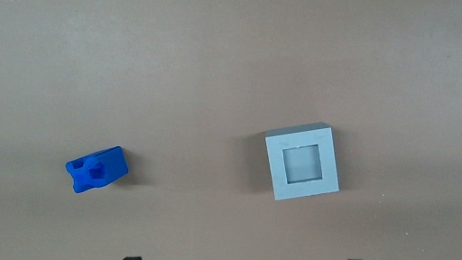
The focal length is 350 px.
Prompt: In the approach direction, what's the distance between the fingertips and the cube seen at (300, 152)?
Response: It's 33.2 centimetres.

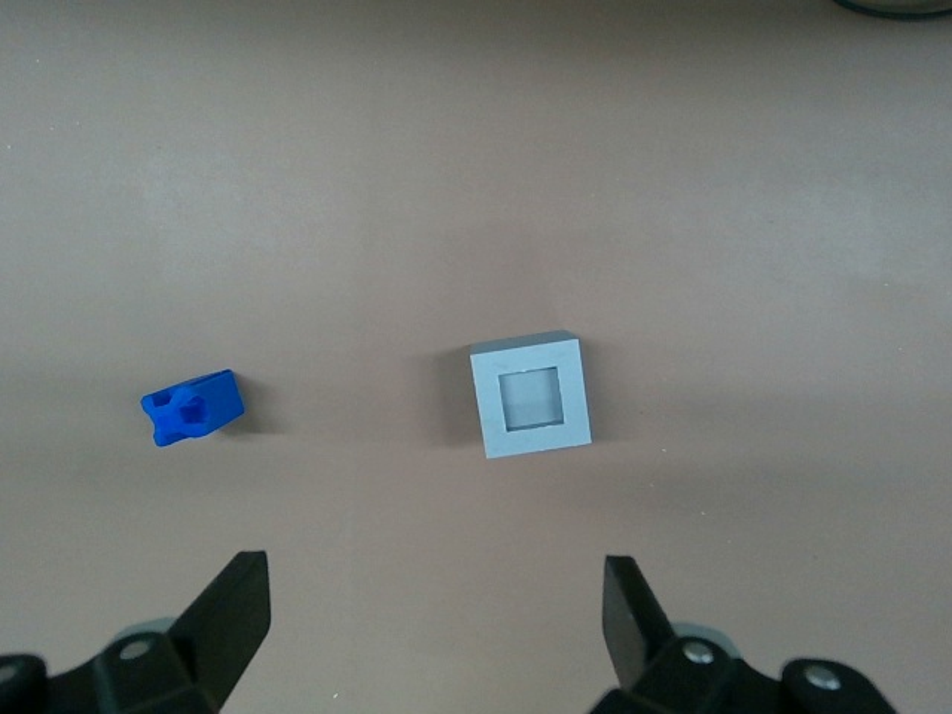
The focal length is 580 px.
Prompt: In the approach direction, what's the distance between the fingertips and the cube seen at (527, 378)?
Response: It's 33.3 centimetres.

